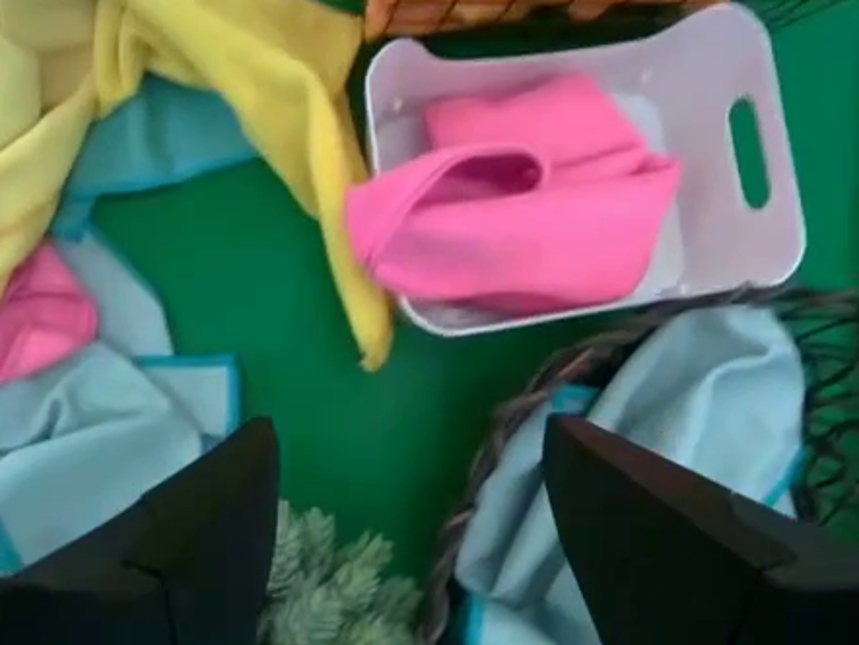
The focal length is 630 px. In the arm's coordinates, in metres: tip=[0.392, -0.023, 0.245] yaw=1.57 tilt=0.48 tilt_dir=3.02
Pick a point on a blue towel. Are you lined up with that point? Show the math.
Blue towel: pixel (720, 407)
Where the gripper would land: (340, 432)
Gap right in the picture ~ 0.162 m
Gap up in the picture ~ 0.012 m
Picture right, in the arm's axes = (cos(yaw), sin(yaw)) = (cos(1.57), sin(1.57)) = (0.001, 1.000)
Picture up, in the arm's axes = (-sin(yaw), cos(yaw)) = (-1.000, 0.001)
Move = gap right * picture right + gap up * picture up = 0.162 * (0.001, 1.000) + 0.012 * (-1.000, 0.001) = (-0.012, 0.162) m
Target = tip + move = (0.392, -0.023) + (-0.012, 0.162) = (0.380, 0.139) m
Length of the move = sqrt((-0.012)**2 + 0.162**2) = 0.162 m
Lined up (within 0.02 m)? 0.162 >= 0.02, so no
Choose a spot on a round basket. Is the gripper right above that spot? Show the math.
Round basket: pixel (817, 482)
Where the gripper would land: (340, 432)
Gap right in the picture ~ 0.271 m
Gap up in the picture ~ -0.029 m
Picture right, in the arm's axes = (cos(yaw), sin(yaw)) = (cos(1.57), sin(1.57)) = (0.001, 1.000)
Picture up, in the arm's axes = (-sin(yaw), cos(yaw)) = (-1.000, 0.001)
Move = gap right * picture right + gap up * picture up = 0.271 * (0.001, 1.000) + (-0.029) * (-1.000, 0.001) = (0.029, 0.271) m
Target = tip + move = (0.392, -0.023) + (0.029, 0.271) = (0.421, 0.248) m
Length of the move = sqrt(0.029**2 + 0.271**2) = 0.273 m
Lined up (within 0.02 m)? 0.273 >= 0.02, so no
